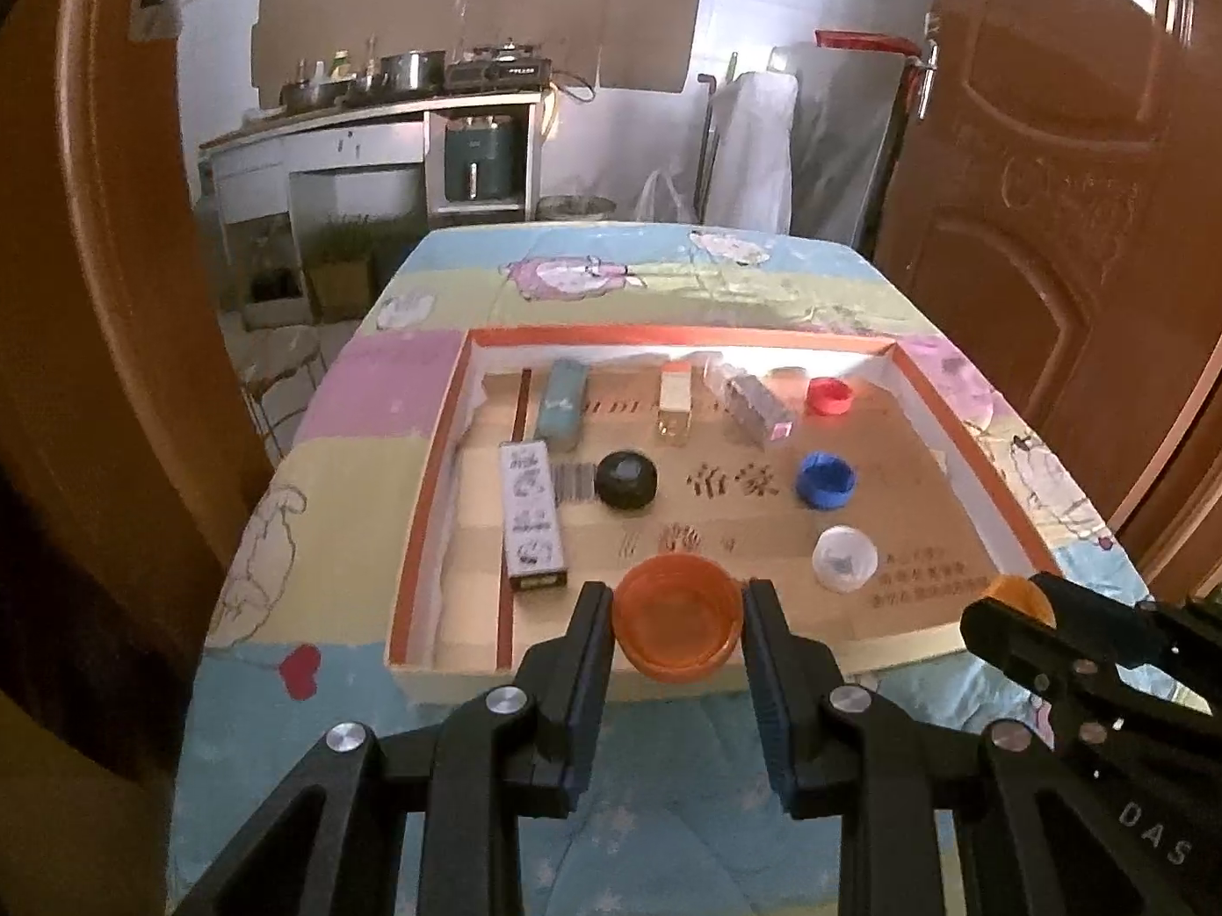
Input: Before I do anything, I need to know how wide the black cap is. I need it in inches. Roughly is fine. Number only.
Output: 1
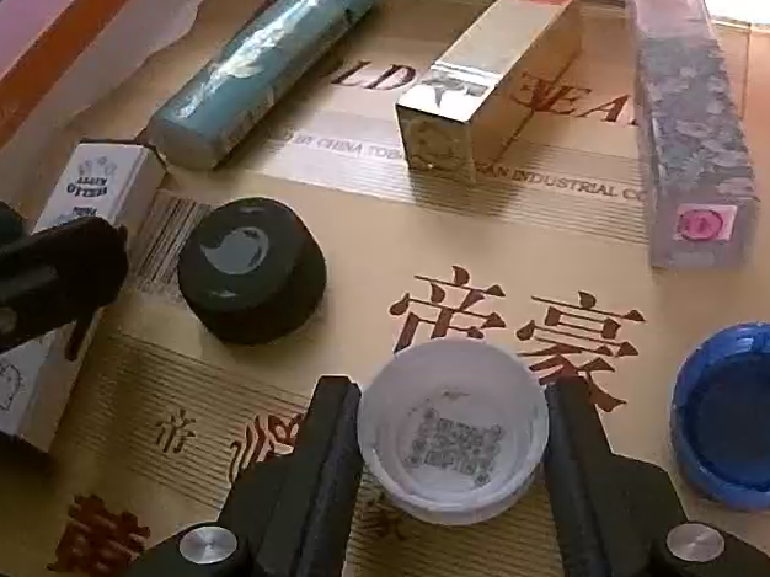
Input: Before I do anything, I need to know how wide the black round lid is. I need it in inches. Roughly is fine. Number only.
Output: 1
